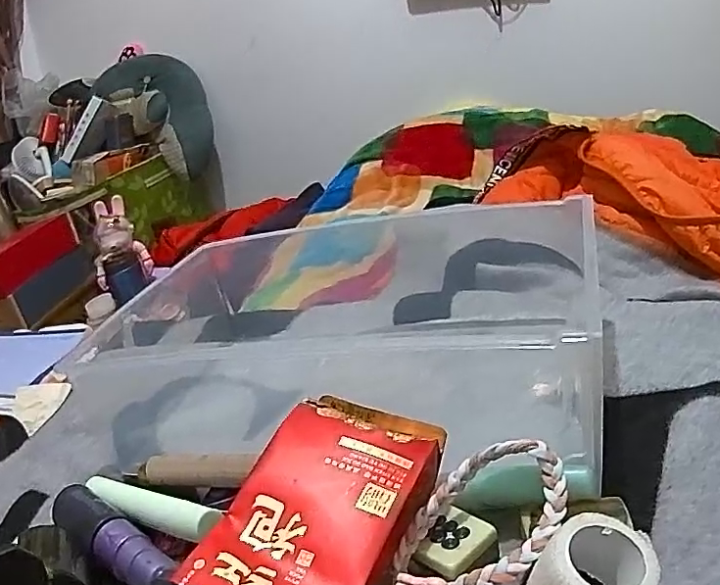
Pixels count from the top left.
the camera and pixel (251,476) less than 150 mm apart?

No

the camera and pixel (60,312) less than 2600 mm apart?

Yes

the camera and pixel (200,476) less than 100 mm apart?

No

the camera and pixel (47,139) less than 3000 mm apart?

Yes

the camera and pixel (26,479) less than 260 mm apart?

No

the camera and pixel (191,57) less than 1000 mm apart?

No

